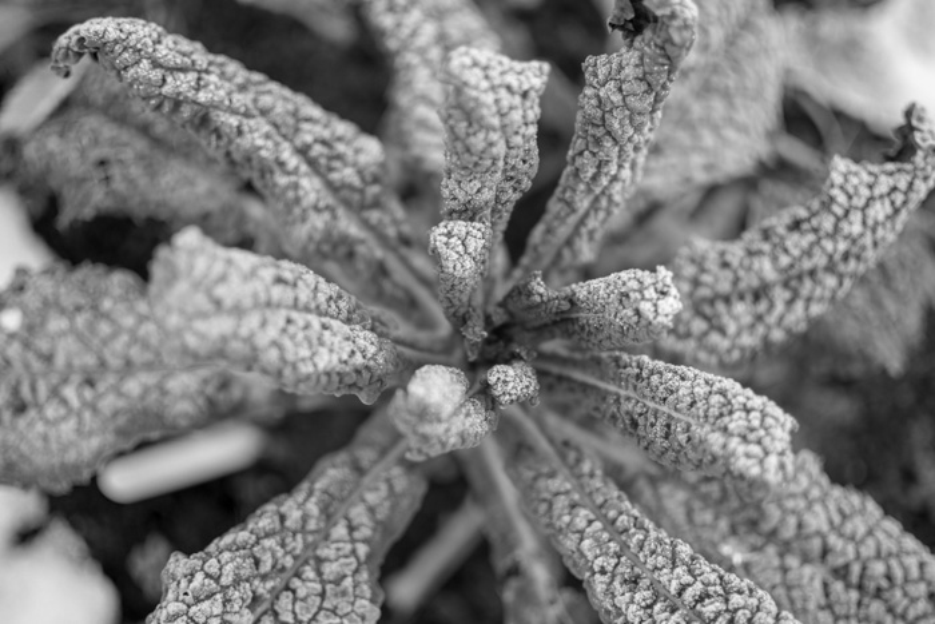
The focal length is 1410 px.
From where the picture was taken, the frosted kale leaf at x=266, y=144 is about 0.549 metres away.
